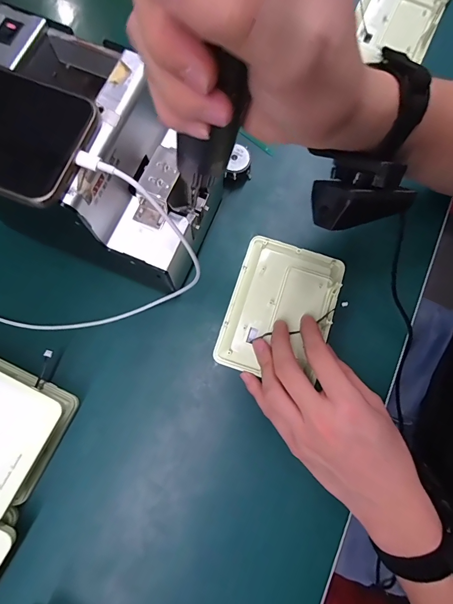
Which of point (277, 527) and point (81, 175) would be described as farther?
point (277, 527)

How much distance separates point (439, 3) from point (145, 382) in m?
0.56

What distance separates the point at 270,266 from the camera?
0.35 meters

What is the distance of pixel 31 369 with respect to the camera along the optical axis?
338 mm

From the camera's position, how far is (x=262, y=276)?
34.5cm

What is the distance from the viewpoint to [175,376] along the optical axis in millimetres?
335

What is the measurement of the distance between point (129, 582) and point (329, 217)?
1.088 ft

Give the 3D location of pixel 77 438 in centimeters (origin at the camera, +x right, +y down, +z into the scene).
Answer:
(-13.7, 12.6, 32.2)

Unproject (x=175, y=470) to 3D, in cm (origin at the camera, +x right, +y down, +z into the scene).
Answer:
(-4.6, 15.1, 31.4)

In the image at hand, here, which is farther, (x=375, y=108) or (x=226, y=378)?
(x=226, y=378)

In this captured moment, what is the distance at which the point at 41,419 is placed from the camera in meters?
0.29

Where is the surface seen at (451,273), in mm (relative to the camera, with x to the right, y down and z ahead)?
(775, -99, 1206)

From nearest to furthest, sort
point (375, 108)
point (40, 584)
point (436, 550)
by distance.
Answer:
point (375, 108), point (436, 550), point (40, 584)

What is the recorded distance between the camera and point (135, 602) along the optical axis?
0.29 meters

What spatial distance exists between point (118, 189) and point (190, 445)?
0.769 feet

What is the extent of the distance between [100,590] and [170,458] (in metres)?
0.12

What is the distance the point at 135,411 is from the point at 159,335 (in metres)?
0.07

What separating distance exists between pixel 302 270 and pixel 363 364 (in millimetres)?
113

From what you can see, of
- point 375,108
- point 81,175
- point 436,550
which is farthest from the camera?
point 436,550

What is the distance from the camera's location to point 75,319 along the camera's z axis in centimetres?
34.5

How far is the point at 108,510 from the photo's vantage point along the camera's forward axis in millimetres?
308

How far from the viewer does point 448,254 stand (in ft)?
3.88
